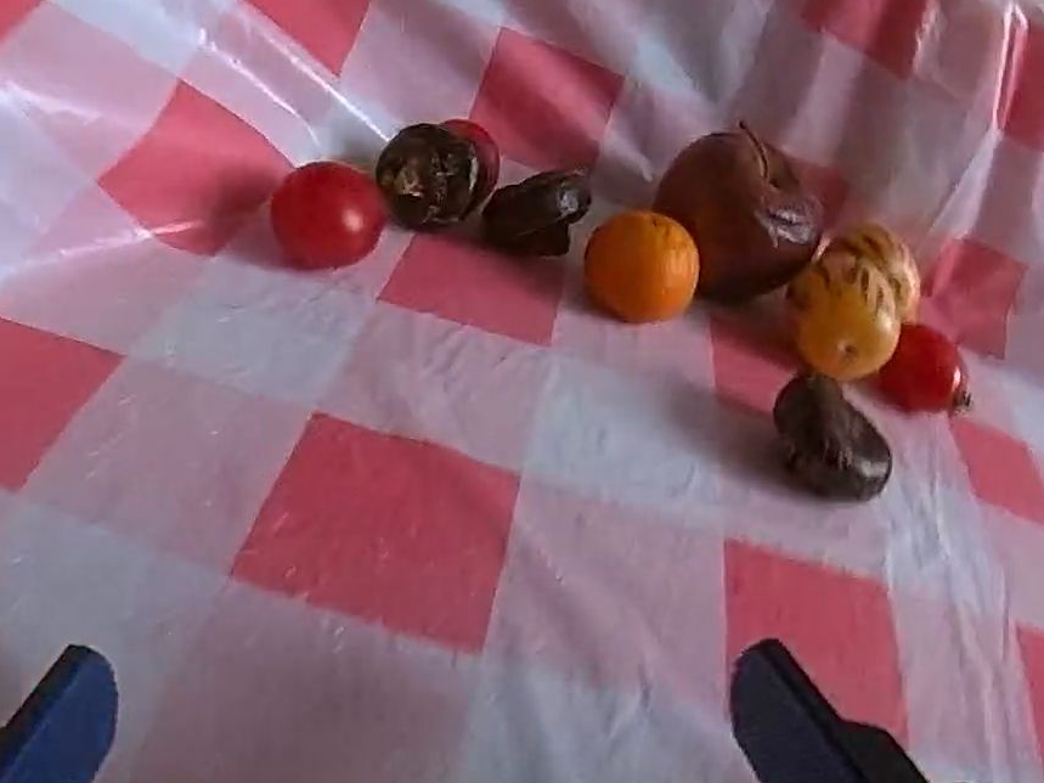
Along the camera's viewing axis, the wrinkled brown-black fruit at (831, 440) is 19.0cm out.
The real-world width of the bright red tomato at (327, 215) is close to 3.7cm.
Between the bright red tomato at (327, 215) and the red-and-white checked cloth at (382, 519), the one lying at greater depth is the bright red tomato.
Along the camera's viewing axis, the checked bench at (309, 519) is 17.0cm out.
